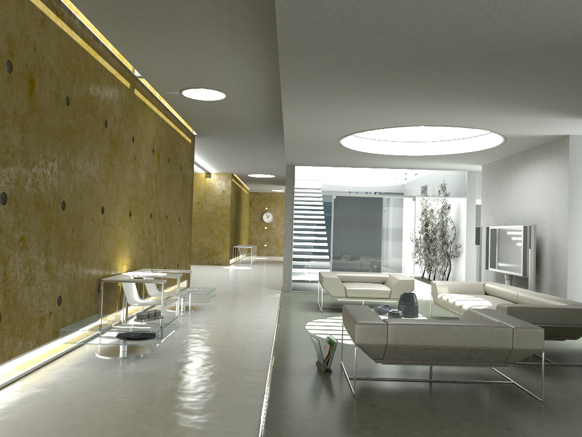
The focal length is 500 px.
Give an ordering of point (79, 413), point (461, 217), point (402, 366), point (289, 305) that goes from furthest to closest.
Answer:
1. point (461, 217)
2. point (289, 305)
3. point (402, 366)
4. point (79, 413)

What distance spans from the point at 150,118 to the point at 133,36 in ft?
7.56

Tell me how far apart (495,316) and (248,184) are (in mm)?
18276

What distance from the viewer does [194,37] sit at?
5.38 metres

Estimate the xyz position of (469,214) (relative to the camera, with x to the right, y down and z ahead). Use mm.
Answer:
(3838, -92, 10823)

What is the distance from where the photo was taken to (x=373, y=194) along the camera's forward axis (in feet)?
35.3

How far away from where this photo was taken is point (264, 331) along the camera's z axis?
20.9 ft

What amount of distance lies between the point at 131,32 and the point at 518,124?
4.72 metres

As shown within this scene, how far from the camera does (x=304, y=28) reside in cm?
356

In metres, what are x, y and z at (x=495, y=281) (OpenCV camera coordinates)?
(3.73, 1.14, 9.17)

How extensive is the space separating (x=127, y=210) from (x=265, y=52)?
9.03 ft

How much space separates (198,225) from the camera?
58.9ft

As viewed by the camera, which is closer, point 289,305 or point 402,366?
point 402,366

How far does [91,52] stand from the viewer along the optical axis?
17.6 ft

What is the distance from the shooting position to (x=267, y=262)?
20947mm

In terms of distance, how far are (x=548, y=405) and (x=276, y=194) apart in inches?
883

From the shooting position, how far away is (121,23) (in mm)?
5041

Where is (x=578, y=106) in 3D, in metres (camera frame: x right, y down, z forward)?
(3.10, -1.20, 5.42)

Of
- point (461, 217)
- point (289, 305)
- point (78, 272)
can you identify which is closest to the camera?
point (78, 272)

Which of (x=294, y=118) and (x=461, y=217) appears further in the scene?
(x=461, y=217)

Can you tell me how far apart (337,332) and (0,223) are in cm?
413

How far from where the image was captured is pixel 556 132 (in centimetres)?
674

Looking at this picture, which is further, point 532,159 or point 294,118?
point 532,159
